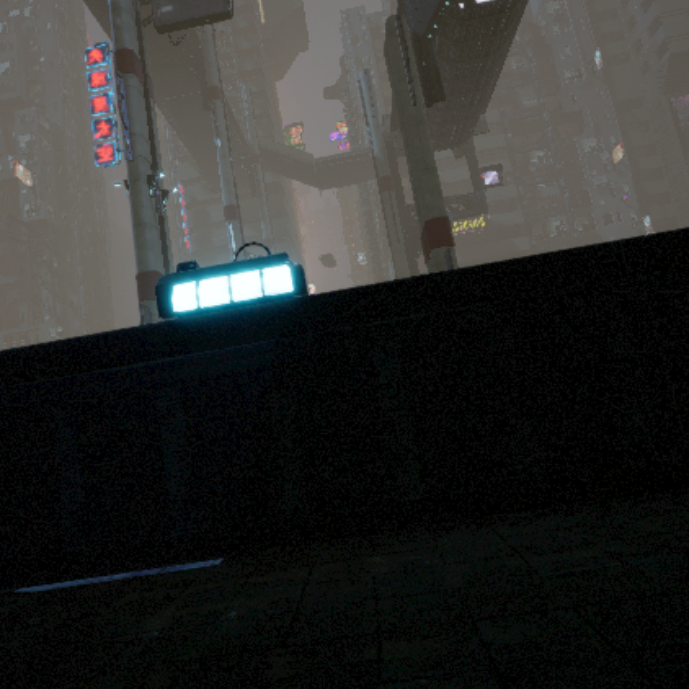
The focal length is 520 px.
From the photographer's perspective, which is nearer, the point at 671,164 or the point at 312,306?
the point at 312,306

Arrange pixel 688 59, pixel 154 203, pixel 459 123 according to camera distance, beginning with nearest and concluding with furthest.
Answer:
1. pixel 154 203
2. pixel 459 123
3. pixel 688 59

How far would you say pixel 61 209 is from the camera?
64540 mm

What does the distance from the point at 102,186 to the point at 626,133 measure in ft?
228

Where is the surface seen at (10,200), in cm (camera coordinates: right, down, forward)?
(-4282, -1851, 6466)

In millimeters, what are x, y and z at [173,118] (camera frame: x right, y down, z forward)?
(-15232, -20117, 45329)

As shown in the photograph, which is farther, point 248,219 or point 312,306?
point 248,219

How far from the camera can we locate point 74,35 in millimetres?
74342

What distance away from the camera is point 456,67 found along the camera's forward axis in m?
24.4

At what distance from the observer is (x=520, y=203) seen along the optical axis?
193 ft

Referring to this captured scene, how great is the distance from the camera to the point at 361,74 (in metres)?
35.9

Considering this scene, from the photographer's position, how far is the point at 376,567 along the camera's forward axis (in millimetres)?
3258

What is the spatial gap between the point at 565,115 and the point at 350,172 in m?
27.4

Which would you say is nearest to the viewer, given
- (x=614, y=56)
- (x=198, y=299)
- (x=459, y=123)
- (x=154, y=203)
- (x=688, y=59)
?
(x=198, y=299)

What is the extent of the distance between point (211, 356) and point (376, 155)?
110 ft

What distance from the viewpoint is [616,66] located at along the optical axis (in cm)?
6316

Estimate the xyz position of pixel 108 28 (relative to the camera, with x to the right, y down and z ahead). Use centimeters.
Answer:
(-1606, -2146, 3428)

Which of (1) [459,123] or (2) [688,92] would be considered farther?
(2) [688,92]

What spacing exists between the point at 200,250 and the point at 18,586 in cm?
5961

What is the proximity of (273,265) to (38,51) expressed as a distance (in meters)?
84.6

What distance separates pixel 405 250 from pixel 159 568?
32.4 meters

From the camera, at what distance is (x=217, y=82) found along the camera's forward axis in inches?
1438

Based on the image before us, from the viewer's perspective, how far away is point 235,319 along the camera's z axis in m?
4.51
